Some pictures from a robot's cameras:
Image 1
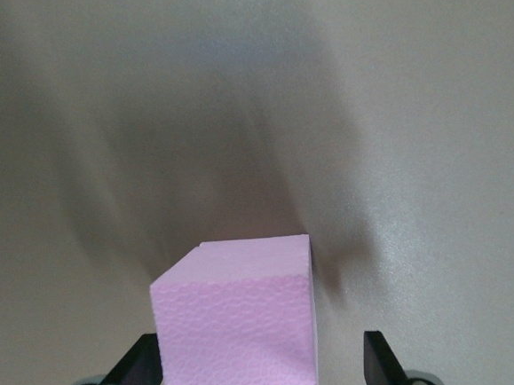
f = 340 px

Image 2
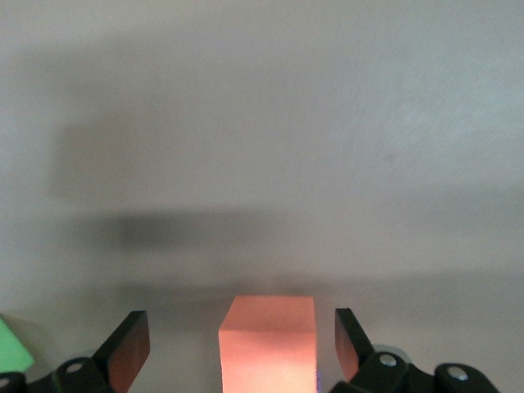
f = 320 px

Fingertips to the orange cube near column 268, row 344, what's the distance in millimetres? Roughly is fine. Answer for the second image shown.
49
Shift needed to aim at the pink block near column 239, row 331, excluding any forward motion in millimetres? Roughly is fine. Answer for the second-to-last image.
7 to the left, 20 up
